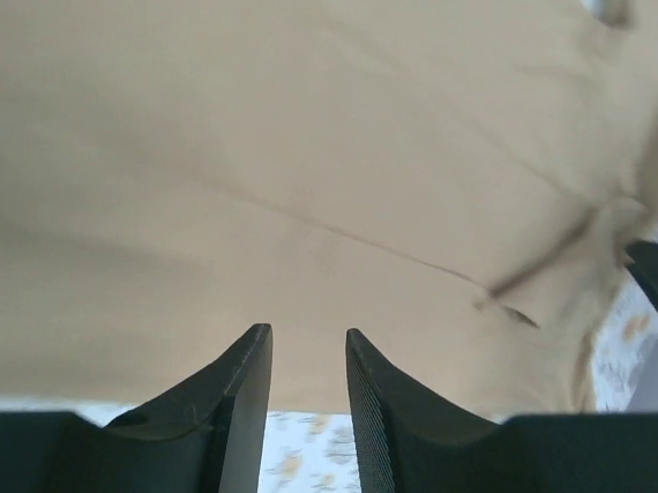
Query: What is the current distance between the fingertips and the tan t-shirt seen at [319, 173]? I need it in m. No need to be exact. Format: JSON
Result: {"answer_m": 0.13}
